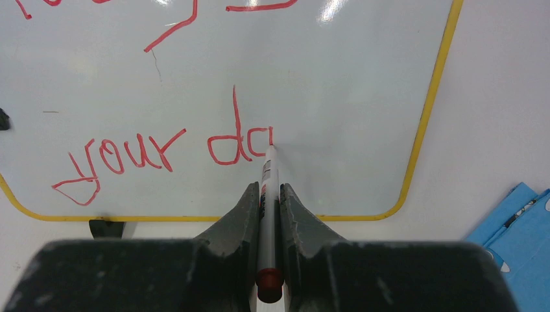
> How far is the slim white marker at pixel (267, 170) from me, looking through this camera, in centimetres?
18 cm
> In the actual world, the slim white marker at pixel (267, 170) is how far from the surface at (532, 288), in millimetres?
268 mm
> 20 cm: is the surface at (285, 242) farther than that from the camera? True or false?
False
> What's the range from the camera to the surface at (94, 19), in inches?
7 in
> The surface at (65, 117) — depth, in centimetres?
22 cm
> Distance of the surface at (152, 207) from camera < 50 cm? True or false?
True
